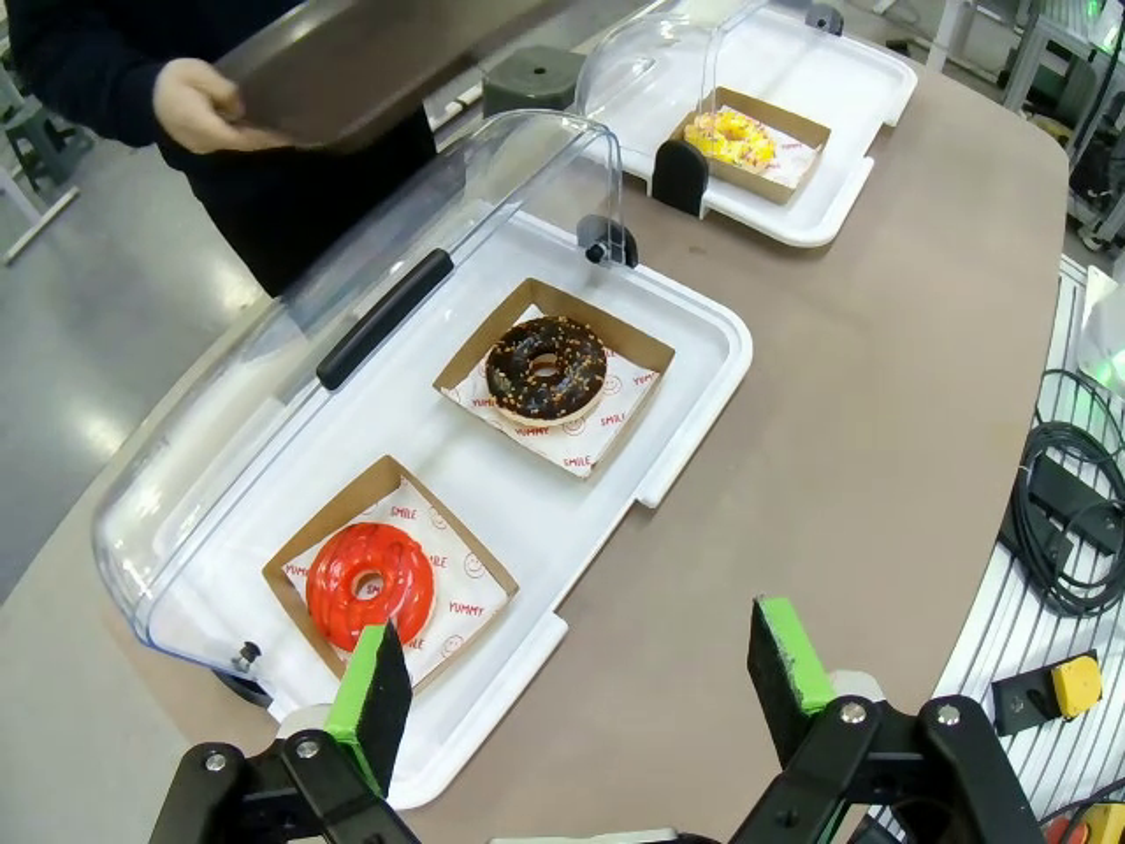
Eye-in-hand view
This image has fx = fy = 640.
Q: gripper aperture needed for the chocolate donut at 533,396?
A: 0.091 m
